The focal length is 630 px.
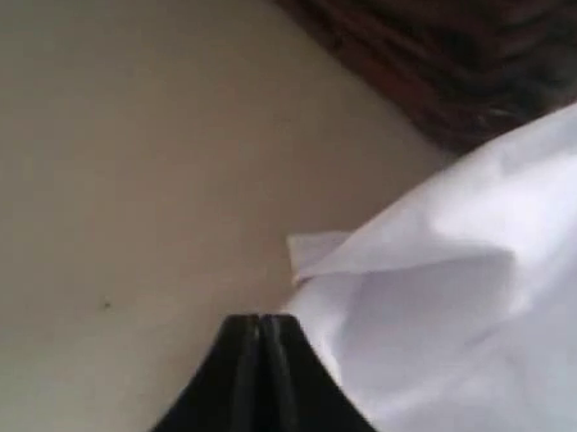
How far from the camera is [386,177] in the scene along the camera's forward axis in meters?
0.215

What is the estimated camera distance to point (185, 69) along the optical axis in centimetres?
24.0

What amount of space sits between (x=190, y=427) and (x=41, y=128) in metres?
0.185

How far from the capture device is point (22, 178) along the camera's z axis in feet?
0.738

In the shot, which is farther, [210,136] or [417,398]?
[210,136]

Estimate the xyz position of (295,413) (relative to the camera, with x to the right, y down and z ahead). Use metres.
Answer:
(0.001, 0.025, 0.083)

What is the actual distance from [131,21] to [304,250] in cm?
12.4

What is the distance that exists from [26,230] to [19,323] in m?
0.033

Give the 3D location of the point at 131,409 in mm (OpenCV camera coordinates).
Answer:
(-47, 57, 188)

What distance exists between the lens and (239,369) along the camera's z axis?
93mm

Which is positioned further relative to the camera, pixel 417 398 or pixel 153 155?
pixel 153 155

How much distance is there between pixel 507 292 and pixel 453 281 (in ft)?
0.050

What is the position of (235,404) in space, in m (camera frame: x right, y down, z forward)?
(-0.007, 0.025, 0.085)

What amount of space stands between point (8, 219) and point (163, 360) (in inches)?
3.06

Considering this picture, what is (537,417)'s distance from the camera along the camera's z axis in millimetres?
181

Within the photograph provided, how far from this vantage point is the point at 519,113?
0.606 feet

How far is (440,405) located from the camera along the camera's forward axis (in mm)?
183

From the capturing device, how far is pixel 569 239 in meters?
0.197

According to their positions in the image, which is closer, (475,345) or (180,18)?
(475,345)

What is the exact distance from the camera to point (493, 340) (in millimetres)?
190

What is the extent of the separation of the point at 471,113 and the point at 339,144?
0.048m
